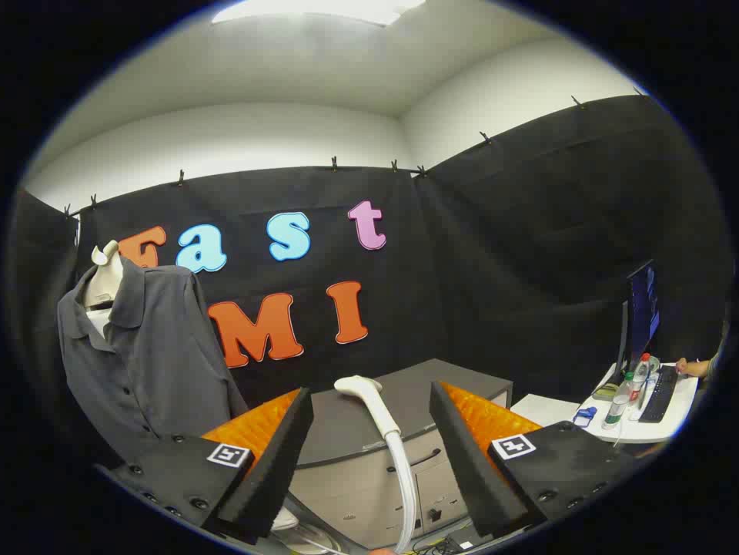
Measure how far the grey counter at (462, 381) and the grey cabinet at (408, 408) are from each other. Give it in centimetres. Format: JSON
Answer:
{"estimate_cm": 17.1}
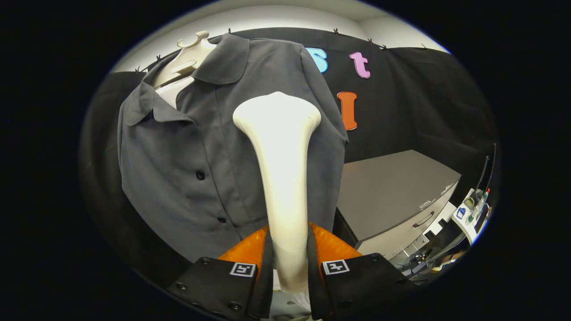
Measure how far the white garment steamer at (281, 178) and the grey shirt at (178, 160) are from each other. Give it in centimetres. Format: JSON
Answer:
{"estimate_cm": 17.3}
